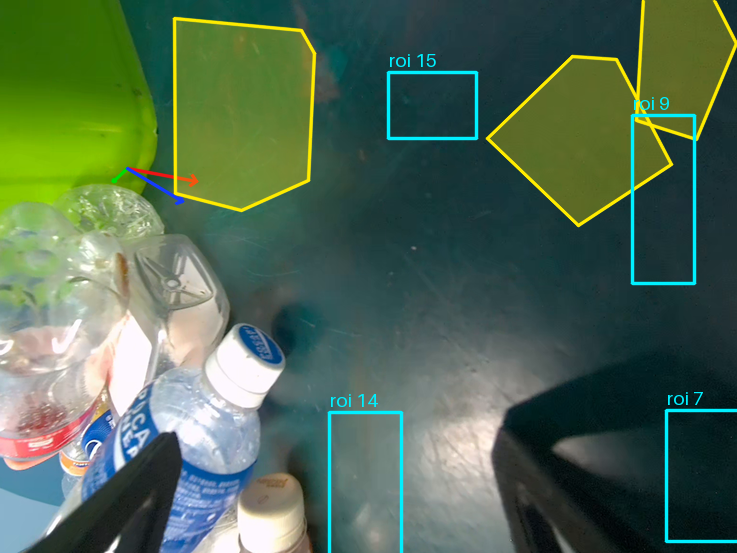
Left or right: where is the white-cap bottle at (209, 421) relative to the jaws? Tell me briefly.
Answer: Looks like left.
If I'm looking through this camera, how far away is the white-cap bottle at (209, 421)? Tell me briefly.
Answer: About 13.5 cm from the camera.
